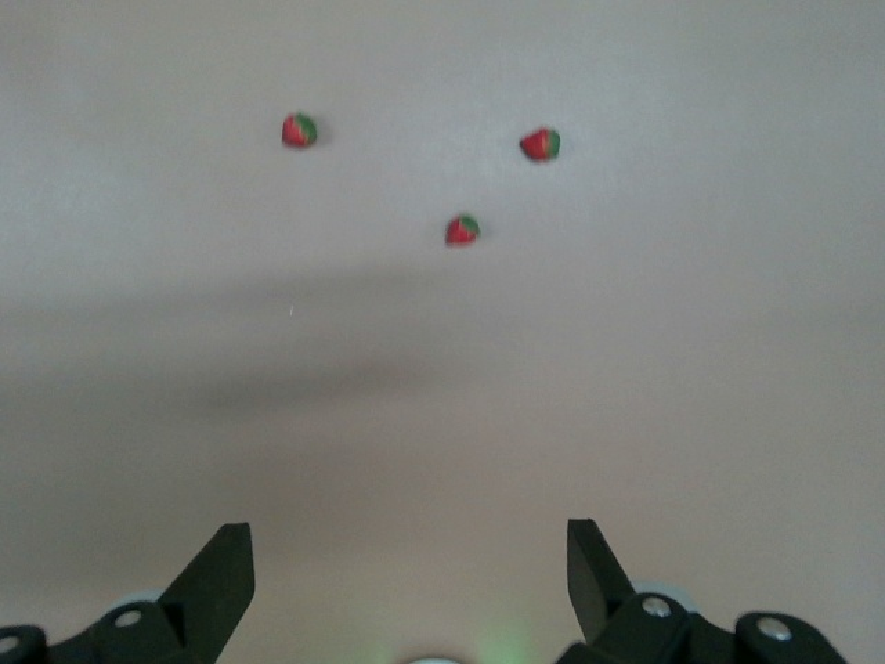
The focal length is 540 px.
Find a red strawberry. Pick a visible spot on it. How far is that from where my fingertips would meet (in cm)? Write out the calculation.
Where the fingertips would meet: pixel (410, 529), depth ≈ 16.4 cm
Red strawberry: pixel (539, 145), depth ≈ 53.7 cm
Ahead = object depth - fingertip depth = 53.7 - 16.4 = 37.3 cm
Right of the fingertips ≈ 10.5 cm
Down from the fingertips ≈ -24.9 cm
Total distance = sqrt(ahead^2 + right^2 + down^2) = sqrt(37.3^2 + 10.5^2 + (-24.9)^2) = 46.1 cm
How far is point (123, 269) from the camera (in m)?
0.578
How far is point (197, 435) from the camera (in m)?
0.623
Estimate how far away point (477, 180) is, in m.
0.559
